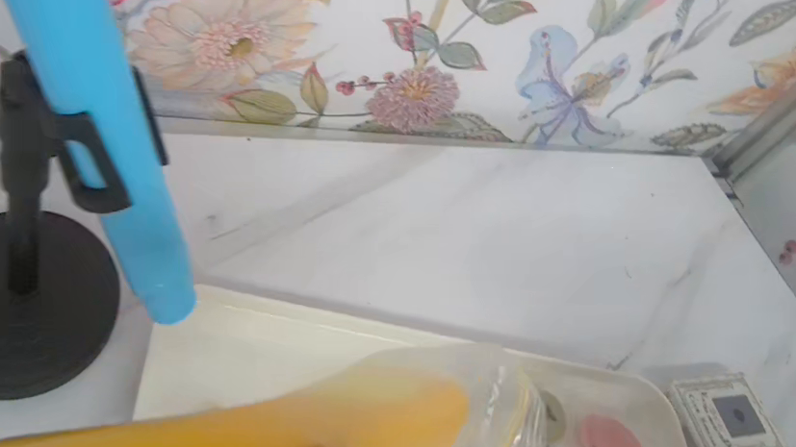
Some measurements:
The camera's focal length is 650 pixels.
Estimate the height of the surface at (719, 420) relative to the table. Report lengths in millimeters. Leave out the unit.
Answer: 18
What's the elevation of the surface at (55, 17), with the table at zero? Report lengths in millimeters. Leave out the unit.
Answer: 234
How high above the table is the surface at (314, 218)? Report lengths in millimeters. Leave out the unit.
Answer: 0
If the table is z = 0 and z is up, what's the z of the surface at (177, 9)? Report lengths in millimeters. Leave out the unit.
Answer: 90
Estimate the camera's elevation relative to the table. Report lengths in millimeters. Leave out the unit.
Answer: 396
